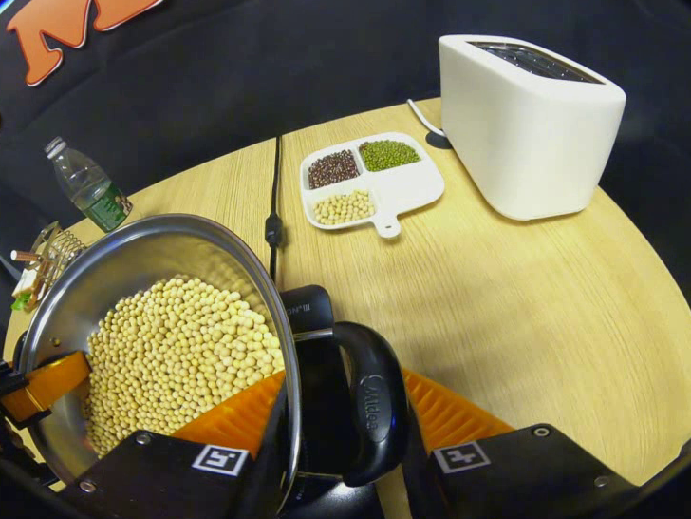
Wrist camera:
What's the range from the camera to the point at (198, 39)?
around 13.5 inches
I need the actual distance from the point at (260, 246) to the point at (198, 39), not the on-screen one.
around 16.3 inches
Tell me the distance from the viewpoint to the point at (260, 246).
around 12.9 inches
